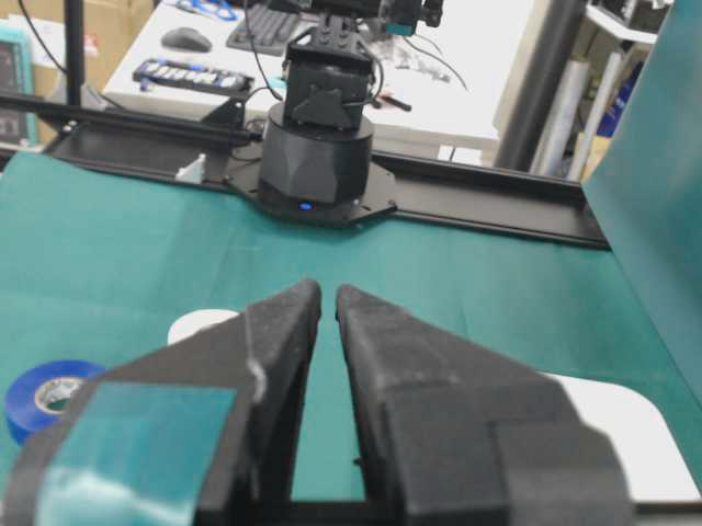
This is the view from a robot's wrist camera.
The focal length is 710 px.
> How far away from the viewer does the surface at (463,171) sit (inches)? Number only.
37.7
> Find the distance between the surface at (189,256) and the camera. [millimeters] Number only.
692
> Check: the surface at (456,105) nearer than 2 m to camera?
yep
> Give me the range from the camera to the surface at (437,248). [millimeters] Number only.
794
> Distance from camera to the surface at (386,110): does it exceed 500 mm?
yep
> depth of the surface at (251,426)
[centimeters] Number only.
8.2
